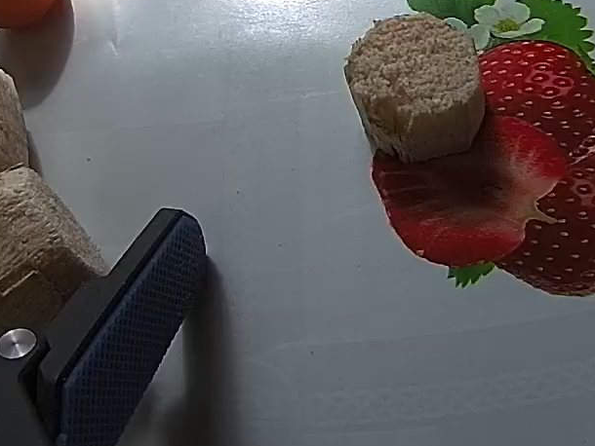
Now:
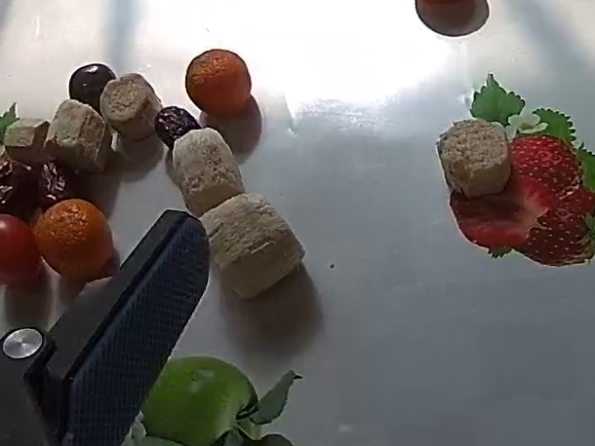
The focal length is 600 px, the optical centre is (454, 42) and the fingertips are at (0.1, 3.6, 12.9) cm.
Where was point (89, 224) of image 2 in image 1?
out of view
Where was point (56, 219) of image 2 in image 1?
out of view
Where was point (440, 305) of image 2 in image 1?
[358, 386]
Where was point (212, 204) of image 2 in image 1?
out of view
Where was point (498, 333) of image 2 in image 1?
[474, 439]
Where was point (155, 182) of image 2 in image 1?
out of view
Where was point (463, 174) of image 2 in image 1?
[395, 123]
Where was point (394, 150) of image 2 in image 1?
[273, 76]
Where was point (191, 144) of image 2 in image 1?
out of view
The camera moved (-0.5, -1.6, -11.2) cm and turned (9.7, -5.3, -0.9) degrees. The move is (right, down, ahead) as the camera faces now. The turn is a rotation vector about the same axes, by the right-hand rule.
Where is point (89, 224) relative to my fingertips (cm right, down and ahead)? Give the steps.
Match in image 1: out of view, so can't triangulate
Depth ≈ 19.9 cm
Right of the camera ≈ -14.5 cm
Down from the camera ≈ 7.2 cm
From the fingertips = (right, down, depth) - fingertips = (-14.5, 7.2, 19.9) - (0.1, 3.6, 12.9) = (-14.6, 3.6, 7.0) cm
Would the fingertips close on that exact spot? no
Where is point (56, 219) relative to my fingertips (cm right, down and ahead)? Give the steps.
Match in image 1: out of view, so can't triangulate
Depth ≈ 19.5 cm
Right of the camera ≈ -16.0 cm
Down from the camera ≈ 7.1 cm
From the fingertips = (right, down, depth) - fingertips = (-16.0, 7.1, 19.5) - (0.1, 3.6, 12.9) = (-16.1, 3.5, 6.6) cm
Would the fingertips close on that exact spot? no
